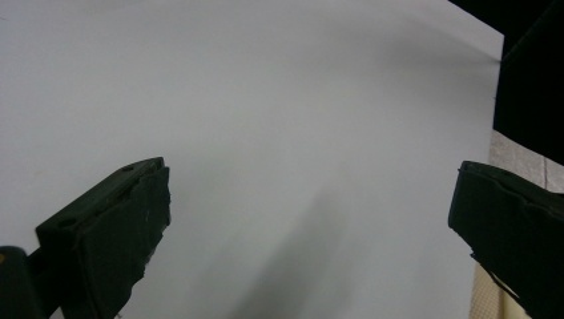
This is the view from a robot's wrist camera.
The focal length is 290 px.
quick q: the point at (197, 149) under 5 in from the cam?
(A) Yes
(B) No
(B) No
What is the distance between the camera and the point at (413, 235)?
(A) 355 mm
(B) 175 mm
(B) 175 mm
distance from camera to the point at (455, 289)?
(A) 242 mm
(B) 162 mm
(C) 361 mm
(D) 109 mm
(B) 162 mm
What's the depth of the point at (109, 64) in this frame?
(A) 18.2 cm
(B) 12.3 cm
(A) 18.2 cm
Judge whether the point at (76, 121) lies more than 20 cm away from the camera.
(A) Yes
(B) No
(B) No
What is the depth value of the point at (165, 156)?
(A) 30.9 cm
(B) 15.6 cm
(B) 15.6 cm
